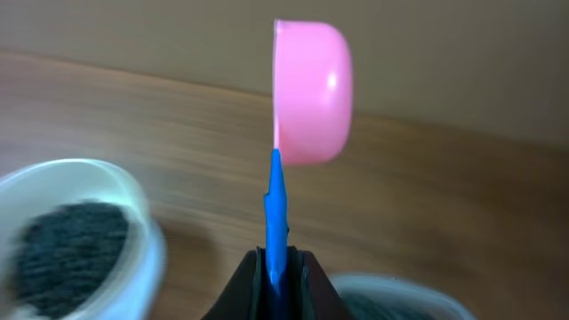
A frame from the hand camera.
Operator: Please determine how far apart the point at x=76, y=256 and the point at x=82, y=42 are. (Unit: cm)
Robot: 39.3cm
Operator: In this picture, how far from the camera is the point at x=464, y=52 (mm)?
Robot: 375mm
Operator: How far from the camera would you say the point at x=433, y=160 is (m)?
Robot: 0.455m
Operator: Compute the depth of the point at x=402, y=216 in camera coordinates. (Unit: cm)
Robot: 40.0cm
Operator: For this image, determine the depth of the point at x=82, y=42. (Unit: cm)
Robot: 49.7cm
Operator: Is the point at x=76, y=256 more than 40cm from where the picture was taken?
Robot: no
